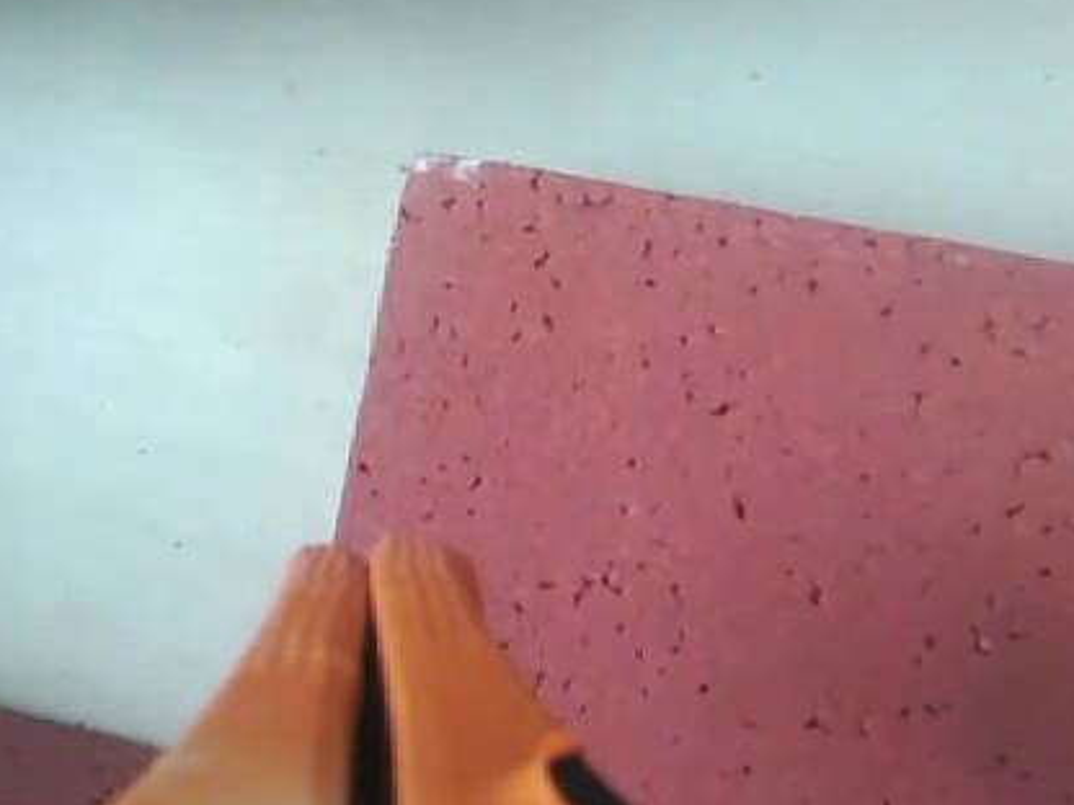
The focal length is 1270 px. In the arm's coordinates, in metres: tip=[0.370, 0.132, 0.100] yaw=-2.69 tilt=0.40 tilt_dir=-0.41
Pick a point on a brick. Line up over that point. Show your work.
Brick: pixel (830, 509)
Where the gripper would land: (491, 496)
Offset right in the image ≈ 0.046 m
Offset up in the image ≈ 0.002 m
Image right, in the arm's axes = (cos(yaw), sin(yaw)) = (cos(-2.69), sin(-2.69)) = (-0.900, -0.436)
Image up, in the arm's axes = (-sin(yaw), cos(yaw)) = (0.436, -0.900)
Move = offset right * image right + offset up * image up = 0.046 * (-0.900, -0.436) + 0.002 * (0.436, -0.900) = (-0.041, -0.022) m
New position = tip + move = (0.370, 0.132) + (-0.041, -0.022) = (0.329, 0.110) m
Length of the move = sqrt((-0.041)^2 + (-0.022)^2) = 0.047 m
Lined up already (within 0.02 m)? 0.047 >= 0.02, so no
